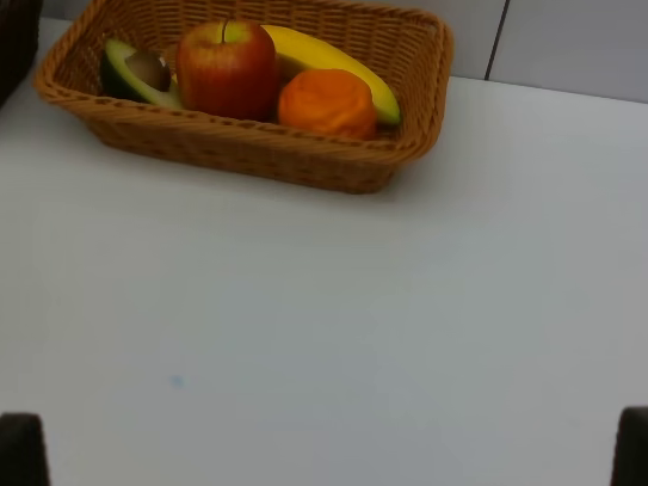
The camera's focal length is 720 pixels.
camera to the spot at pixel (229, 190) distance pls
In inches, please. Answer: 21.9
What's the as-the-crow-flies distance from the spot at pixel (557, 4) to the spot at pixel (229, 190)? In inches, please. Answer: 12.5
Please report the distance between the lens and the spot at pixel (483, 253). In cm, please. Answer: 52.8
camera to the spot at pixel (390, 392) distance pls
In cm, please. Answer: 43.9
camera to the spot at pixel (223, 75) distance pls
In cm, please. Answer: 52.9
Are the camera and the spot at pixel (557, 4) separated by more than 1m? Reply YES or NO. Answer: NO.
